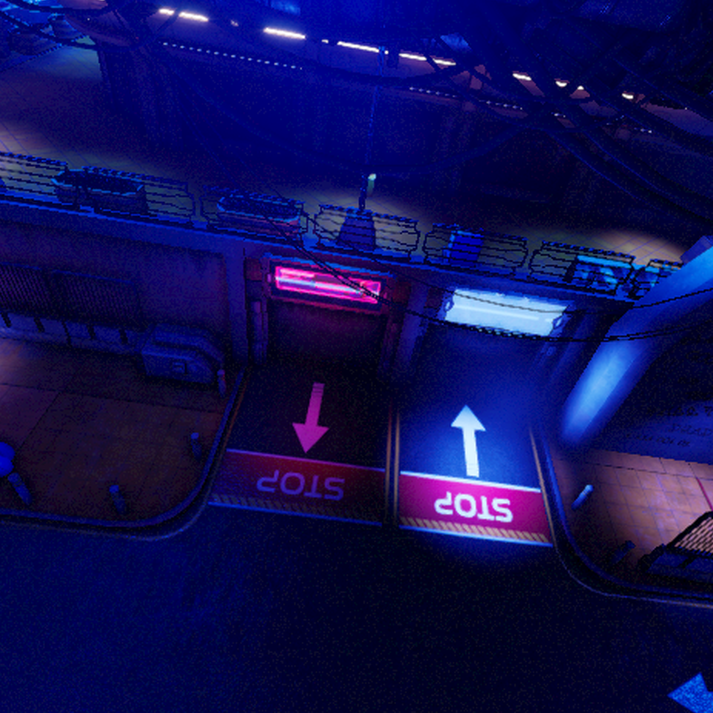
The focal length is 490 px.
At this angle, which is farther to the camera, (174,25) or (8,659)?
(174,25)

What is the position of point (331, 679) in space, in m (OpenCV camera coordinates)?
(-0.52, 6.98, 10.28)

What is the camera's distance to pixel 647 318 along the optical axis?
12448 millimetres

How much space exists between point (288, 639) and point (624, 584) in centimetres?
872

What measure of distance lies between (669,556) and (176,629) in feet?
39.9

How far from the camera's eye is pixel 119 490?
38.7ft

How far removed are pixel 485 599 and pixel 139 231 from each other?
1326 centimetres

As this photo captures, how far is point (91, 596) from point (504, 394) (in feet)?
44.5

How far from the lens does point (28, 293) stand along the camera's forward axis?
52.4 feet

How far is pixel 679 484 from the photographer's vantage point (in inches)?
592

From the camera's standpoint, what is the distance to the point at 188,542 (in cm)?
1223

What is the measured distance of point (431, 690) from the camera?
10.3 meters

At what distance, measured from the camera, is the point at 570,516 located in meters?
13.7

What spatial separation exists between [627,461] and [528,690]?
8158 millimetres

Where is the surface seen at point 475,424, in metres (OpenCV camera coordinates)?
(3.99, 2.30, 16.22)

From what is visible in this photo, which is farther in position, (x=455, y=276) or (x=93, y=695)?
(x=455, y=276)

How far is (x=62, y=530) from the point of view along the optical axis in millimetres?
12136

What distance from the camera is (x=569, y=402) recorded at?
15.4 metres

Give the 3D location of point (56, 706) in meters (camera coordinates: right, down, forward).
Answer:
(-5.85, 6.84, 9.53)

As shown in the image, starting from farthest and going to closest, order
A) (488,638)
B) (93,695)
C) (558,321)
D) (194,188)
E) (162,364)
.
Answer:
(194,188) → (162,364) → (558,321) → (488,638) → (93,695)

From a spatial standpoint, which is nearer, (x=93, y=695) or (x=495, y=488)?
(x=93, y=695)

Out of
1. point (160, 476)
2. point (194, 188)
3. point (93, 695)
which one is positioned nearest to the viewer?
point (93, 695)

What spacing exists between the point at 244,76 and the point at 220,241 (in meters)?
6.83
